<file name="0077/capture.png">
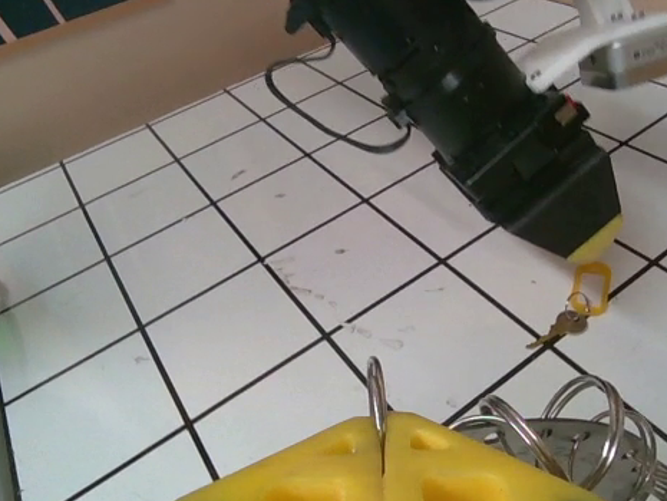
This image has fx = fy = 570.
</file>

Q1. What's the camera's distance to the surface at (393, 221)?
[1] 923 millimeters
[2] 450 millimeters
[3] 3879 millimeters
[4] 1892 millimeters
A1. [2]

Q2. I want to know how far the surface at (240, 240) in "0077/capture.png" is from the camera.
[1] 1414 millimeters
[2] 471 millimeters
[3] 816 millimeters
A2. [2]

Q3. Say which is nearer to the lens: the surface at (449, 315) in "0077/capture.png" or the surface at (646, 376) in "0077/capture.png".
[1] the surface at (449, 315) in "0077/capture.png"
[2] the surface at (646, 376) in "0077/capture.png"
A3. [2]

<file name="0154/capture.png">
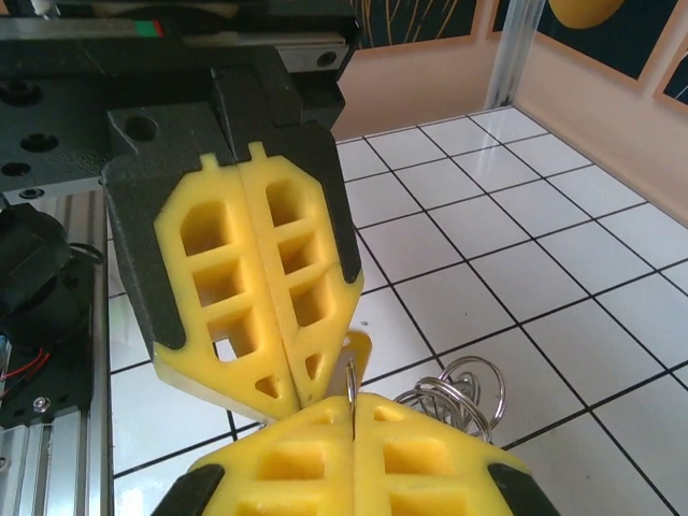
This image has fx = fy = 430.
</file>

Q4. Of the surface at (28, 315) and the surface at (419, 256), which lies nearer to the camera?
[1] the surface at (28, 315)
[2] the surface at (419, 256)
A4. [1]

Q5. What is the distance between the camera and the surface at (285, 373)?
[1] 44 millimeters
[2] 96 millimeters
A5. [2]

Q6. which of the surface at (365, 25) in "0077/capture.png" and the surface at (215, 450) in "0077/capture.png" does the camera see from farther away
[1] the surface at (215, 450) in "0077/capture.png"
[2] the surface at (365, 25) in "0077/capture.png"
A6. [1]

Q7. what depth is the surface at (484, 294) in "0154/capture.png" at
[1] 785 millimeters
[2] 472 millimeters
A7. [2]

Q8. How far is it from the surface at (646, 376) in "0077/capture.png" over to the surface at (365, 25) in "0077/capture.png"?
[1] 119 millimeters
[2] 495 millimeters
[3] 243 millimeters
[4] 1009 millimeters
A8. [3]

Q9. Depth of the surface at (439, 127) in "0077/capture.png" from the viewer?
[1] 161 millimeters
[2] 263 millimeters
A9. [2]

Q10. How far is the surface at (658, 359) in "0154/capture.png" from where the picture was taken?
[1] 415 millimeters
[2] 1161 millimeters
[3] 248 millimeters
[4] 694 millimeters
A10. [1]

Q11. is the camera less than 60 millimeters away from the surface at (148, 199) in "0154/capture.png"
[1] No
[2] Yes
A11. [1]

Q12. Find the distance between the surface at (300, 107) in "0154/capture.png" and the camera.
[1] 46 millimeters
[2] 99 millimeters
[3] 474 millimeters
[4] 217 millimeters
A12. [2]

